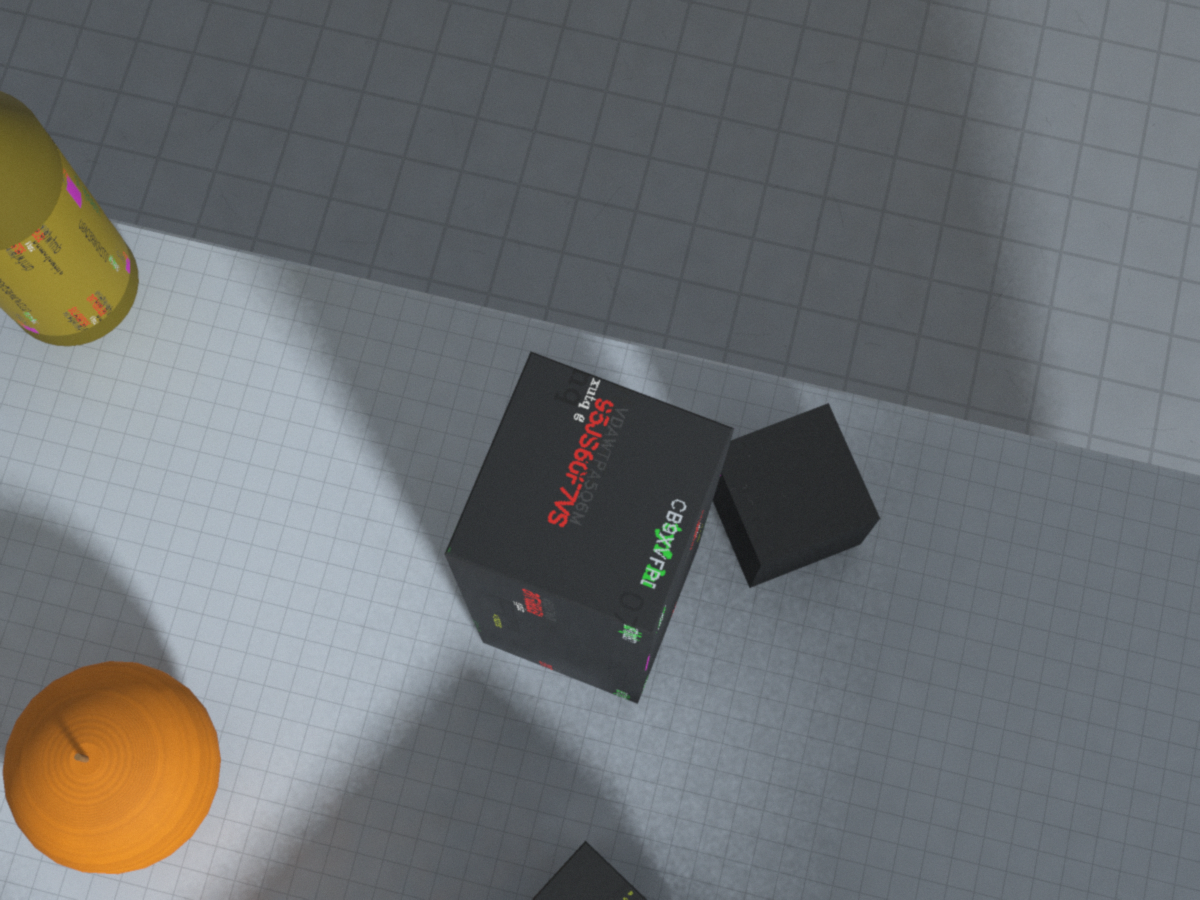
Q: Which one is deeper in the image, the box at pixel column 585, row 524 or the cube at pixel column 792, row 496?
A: The cube.
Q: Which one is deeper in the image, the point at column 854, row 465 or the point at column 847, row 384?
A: The point at column 847, row 384.
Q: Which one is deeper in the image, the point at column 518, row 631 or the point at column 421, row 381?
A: The point at column 421, row 381.
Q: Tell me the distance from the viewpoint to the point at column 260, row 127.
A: 149.9 centimetres.
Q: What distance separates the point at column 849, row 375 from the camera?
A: 144.2 centimetres.
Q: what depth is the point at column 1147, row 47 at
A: 152.2 centimetres.
